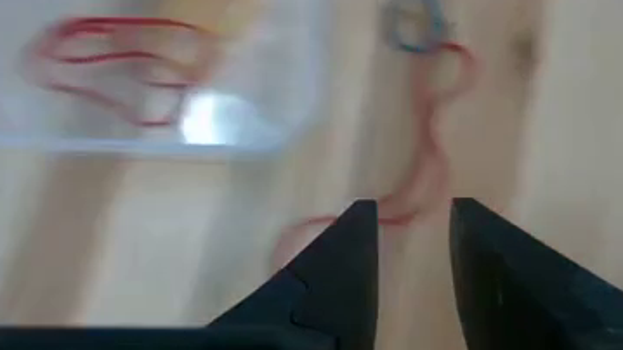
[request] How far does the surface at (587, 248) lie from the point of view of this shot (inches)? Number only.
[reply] 9.9
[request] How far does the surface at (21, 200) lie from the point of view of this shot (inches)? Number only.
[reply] 10.0
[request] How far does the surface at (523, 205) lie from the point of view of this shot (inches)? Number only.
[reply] 10.0
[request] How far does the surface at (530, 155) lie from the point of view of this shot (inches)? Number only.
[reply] 10.1
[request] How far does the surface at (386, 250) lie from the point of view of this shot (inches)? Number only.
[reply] 9.9
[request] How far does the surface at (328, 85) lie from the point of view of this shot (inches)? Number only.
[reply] 10.3
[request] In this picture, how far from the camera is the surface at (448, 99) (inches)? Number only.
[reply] 10.2
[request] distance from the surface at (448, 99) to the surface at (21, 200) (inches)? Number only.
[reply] 7.6
